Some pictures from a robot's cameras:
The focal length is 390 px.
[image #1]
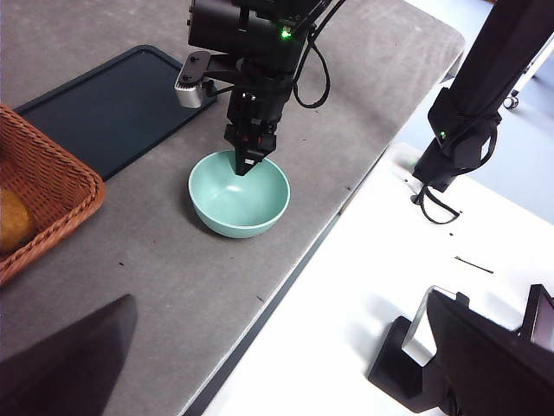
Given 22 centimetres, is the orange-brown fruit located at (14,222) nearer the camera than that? no
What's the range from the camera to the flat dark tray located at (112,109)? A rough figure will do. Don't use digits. fifty-six centimetres
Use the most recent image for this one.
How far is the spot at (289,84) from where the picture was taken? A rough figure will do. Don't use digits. forty-one centimetres
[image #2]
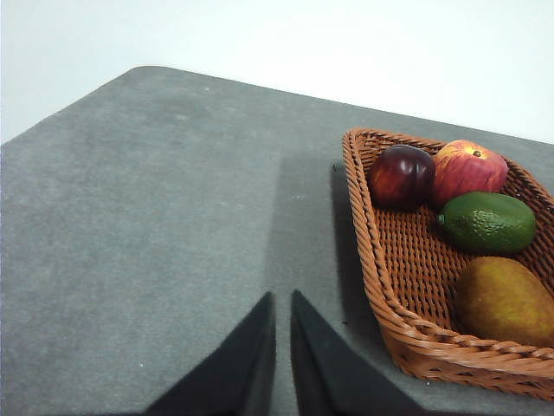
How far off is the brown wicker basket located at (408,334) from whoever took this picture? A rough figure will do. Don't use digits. twenty centimetres
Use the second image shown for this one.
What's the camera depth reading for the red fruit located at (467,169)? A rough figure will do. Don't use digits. thirty-seven centimetres
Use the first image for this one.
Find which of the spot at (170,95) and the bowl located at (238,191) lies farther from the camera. the spot at (170,95)
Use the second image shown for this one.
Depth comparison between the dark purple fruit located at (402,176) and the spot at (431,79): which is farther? the spot at (431,79)
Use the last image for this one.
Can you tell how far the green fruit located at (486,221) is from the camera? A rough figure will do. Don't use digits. thirty-three centimetres
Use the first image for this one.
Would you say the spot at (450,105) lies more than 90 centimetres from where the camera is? no
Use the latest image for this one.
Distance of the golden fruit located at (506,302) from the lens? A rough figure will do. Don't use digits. twenty-five centimetres
